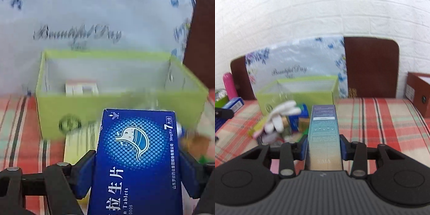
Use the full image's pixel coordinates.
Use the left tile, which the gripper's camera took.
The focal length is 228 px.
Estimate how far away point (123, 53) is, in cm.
46.0
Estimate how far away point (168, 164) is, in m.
0.127
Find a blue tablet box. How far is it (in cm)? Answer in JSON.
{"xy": [137, 161], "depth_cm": 12.8}
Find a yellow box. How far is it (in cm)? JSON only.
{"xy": [78, 145], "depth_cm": 31.1}
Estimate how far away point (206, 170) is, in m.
0.108
